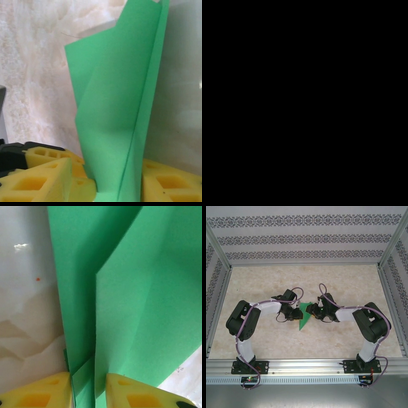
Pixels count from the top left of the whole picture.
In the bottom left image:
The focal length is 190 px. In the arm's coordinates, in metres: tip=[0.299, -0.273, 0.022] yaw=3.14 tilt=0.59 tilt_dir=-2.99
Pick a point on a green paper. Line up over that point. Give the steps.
Green paper: pixel (153, 292)
Where the gripper would land: (84, 375)
Error right in the picture ≈ 0.044 m
Error up in the picture ≈ 0.038 m
Picture right, in the arm's axes = (cos(yaw), sin(yaw)) = (cos(3.14), sin(3.14)) = (-1.000, 0.002)
Picture up, in the arm's axes = (-sin(yaw), cos(yaw)) = (-0.002, -1.000)
Move = error right * picture right + error up * picture up = 0.044 * (-1.000, 0.002) + 0.038 * (-0.002, -1.000) = (-0.044, -0.038) m
Target = tip + move = (0.299, -0.273) + (-0.044, -0.038) = (0.255, -0.311) m
Distance to move = sqrt((-0.044)^2 + (-0.038)^2) = 0.058 m
Lined up before the move (within 0.02 m)? 0.058 >= 0.02, so no
